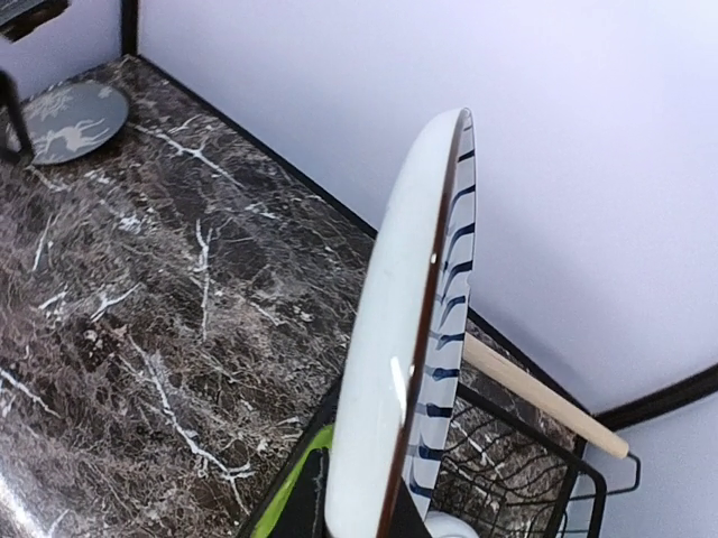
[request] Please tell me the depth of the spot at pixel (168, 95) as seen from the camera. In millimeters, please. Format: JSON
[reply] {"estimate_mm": 592}
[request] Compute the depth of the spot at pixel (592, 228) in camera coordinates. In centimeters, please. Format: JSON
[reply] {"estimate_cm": 39.3}
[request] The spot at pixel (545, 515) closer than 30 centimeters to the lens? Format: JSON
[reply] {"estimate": false}
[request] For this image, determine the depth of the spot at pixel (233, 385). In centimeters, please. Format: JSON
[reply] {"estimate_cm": 38.9}
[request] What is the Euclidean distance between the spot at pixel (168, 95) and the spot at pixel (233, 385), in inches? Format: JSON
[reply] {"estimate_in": 20.5}
